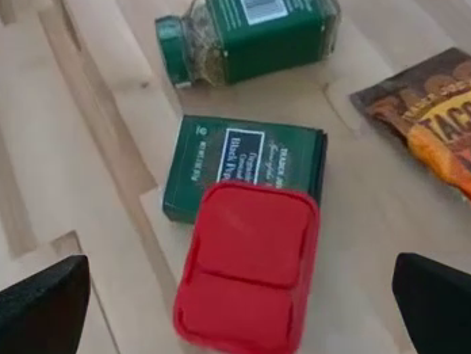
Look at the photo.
Q: Please check if the fingers are aligned to the red box at column 249, row 270 within 40 mm.
[A] No
[B] Yes
A: [B] Yes
Q: Along the gripper's pointing direction, how far is the fingertip plane from the red box at column 249, row 270?
[A] 73 mm
[B] 46 mm
A: [B] 46 mm
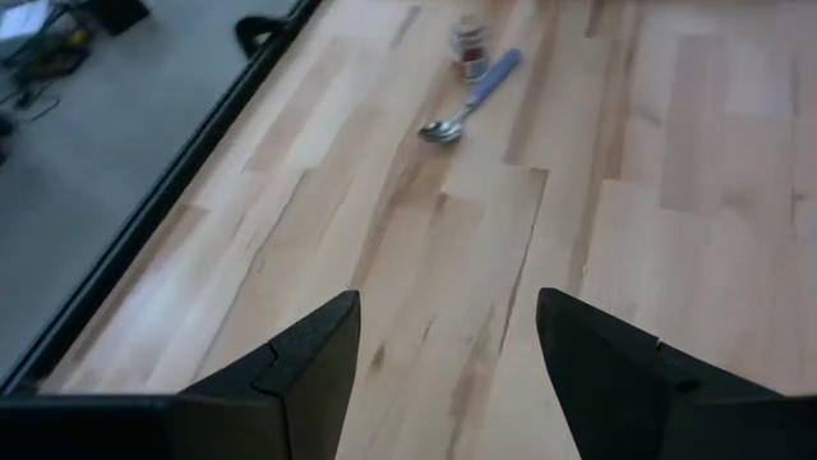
Q: Please check if the fingers are aligned to the blue-handled spoon at column 471, row 104 within 40 mm.
[A] No
[B] Yes
A: [A] No
Q: Along the gripper's pointing direction, how far is the fingertip plane from the blue-handled spoon at column 471, row 104?
[A] 726 mm
[B] 346 mm
A: [B] 346 mm
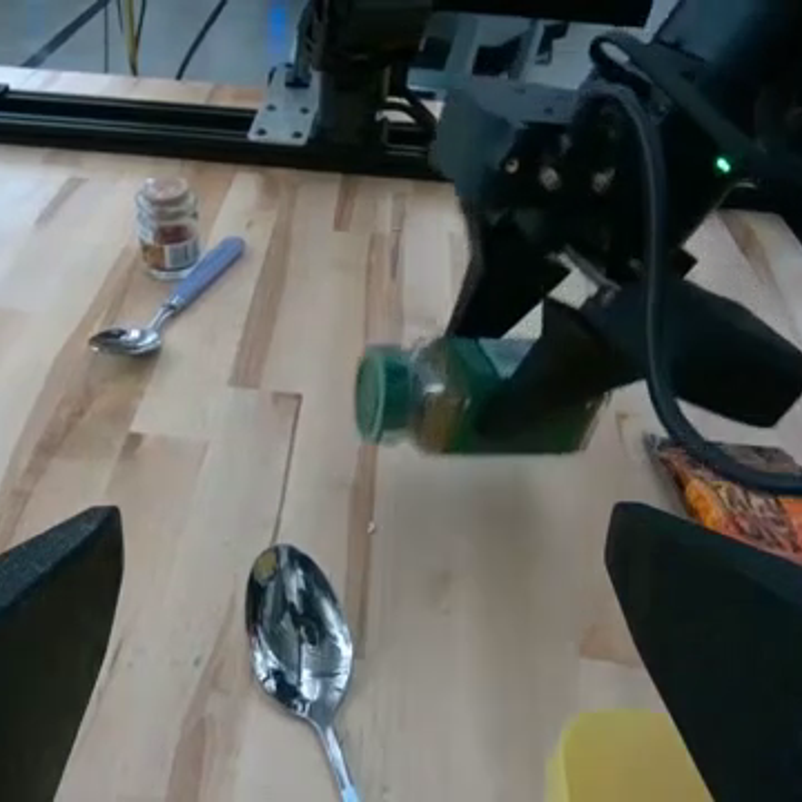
Q: Please check if the fingers are aligned to the jar at column 473, row 406 within 30 mm.
[A] No
[B] Yes
A: [A] No
Q: Along the gripper's pointing direction, how far is the fingertip plane from the spoon at column 299, row 636?
[A] 78 mm
[B] 135 mm
A: [B] 135 mm
